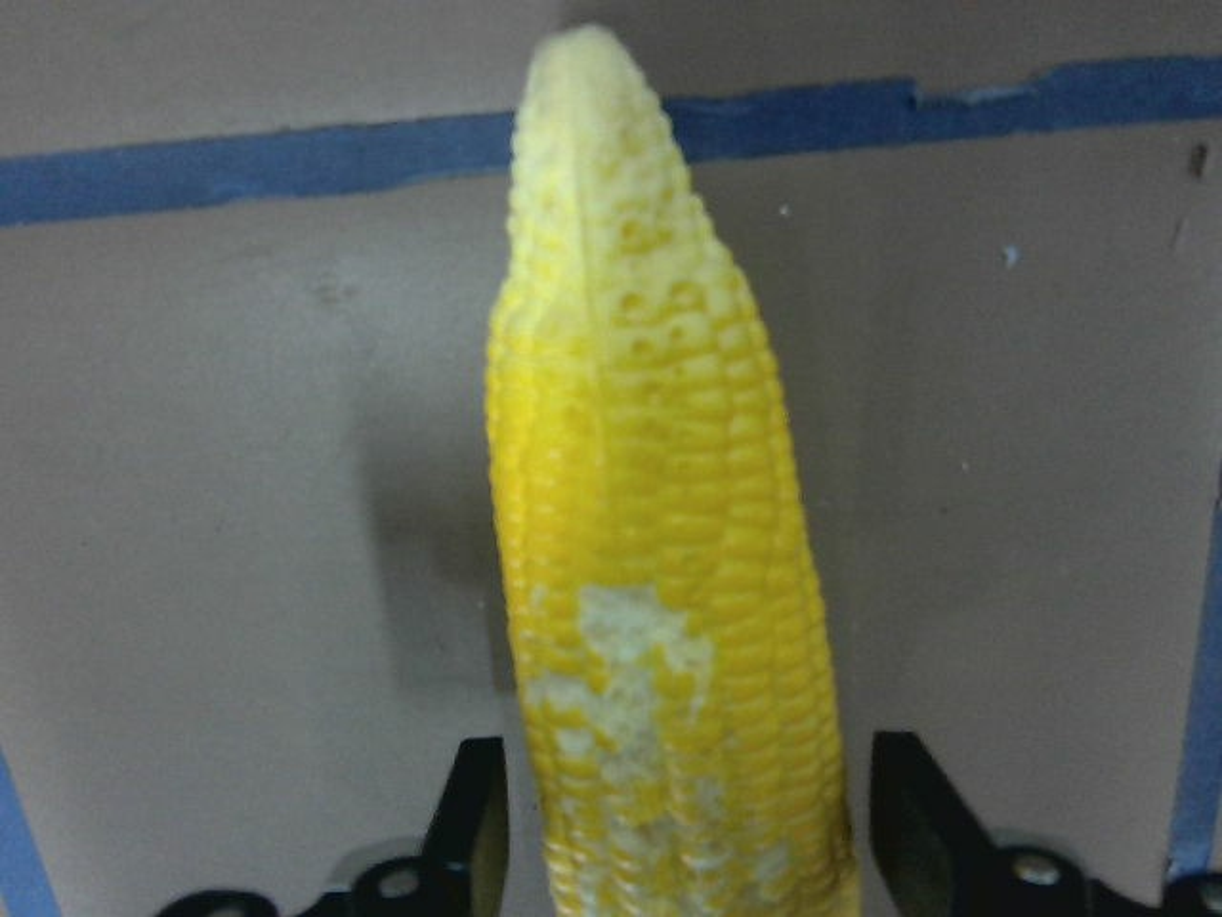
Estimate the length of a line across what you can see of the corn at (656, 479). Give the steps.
True span ≈ 4.2 cm
Endpoints: (495, 502), (792, 461)
Span in the image = √((792 - 495)² + (502 - 461)²) = 300 px
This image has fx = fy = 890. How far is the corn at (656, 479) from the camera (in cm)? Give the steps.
Depth = focal length × true span / span in the image = 890 × 4.2 / 300 = 12.5 cm
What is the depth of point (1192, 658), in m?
0.175
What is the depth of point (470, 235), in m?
0.141
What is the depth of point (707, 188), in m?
0.141
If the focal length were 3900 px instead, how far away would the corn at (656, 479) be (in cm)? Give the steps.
Depth = focal length × true span / span in the image = 3900 × 4.2 / 300 = 54.6 cm
